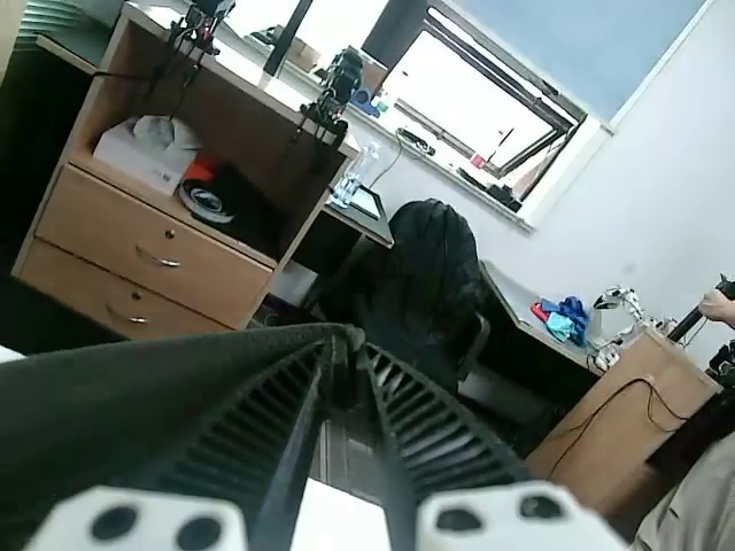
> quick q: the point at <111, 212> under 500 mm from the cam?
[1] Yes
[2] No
2
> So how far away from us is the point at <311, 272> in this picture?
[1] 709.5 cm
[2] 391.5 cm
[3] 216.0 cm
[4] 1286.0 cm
3
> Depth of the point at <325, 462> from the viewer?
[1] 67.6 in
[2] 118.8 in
1
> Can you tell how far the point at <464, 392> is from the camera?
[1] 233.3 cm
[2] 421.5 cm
1
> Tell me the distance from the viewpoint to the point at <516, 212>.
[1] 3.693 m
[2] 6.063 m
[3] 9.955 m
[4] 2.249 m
4
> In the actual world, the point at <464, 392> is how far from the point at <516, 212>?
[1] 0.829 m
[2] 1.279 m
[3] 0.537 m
1
